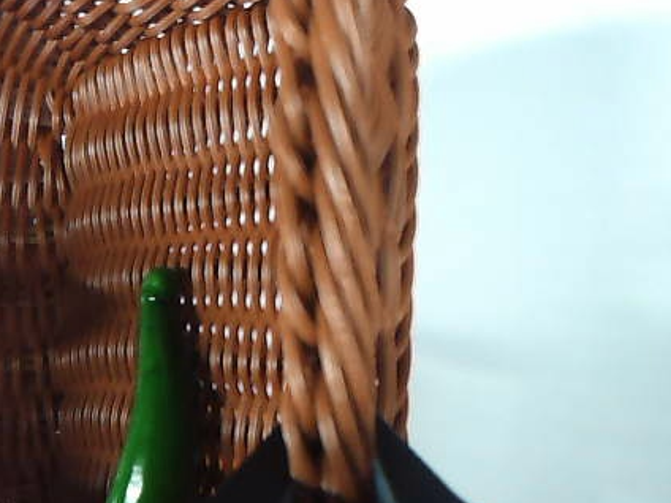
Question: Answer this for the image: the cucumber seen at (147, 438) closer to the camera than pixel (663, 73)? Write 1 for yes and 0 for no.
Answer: 1

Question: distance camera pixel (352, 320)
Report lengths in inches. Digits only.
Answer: 4.2

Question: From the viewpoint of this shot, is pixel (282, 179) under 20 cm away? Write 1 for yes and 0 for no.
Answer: 1

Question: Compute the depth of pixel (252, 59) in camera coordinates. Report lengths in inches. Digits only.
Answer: 8.2

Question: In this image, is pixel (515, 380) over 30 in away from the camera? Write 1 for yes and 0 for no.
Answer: 0

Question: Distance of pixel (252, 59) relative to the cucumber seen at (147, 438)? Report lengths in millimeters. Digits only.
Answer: 111

